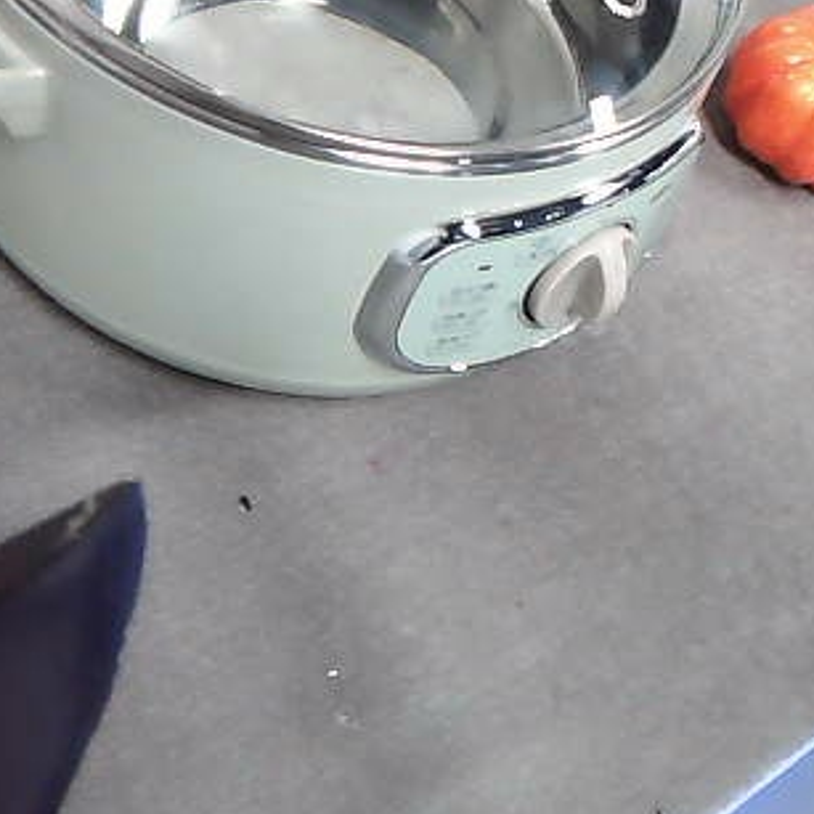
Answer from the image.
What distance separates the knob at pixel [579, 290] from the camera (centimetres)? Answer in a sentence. Looking through the camera, the knob at pixel [579, 290] is about 35.8 centimetres away.
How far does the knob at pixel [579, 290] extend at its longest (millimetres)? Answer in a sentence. Measured end to end, the knob at pixel [579, 290] is approximately 37 millimetres.
